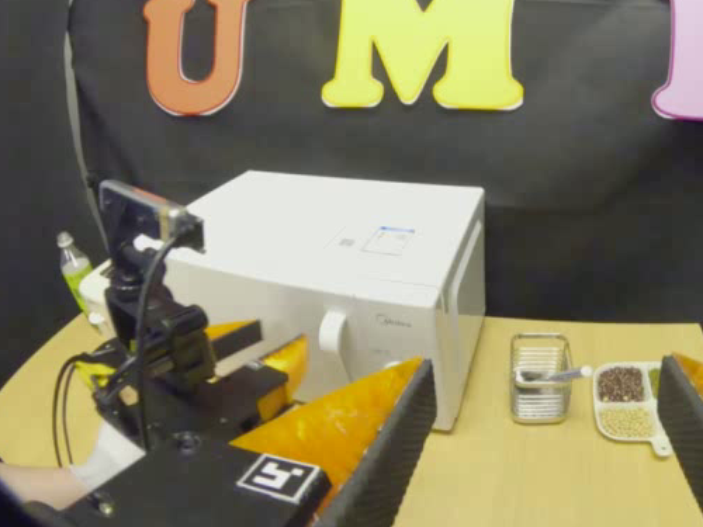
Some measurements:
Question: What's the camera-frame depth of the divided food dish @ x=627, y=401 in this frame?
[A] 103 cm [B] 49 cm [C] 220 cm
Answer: [B] 49 cm

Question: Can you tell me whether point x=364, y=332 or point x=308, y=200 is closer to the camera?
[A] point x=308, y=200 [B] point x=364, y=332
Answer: [B] point x=364, y=332

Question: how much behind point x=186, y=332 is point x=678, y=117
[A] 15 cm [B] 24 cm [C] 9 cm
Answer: [B] 24 cm

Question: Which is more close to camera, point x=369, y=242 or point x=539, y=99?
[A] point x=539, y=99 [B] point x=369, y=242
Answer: [B] point x=369, y=242

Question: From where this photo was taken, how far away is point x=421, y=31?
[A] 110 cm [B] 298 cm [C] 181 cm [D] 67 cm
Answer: [D] 67 cm

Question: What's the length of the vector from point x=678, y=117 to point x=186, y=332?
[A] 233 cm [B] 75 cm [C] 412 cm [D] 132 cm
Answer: [B] 75 cm

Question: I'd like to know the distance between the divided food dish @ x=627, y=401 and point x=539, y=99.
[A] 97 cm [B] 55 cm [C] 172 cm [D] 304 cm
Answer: [B] 55 cm

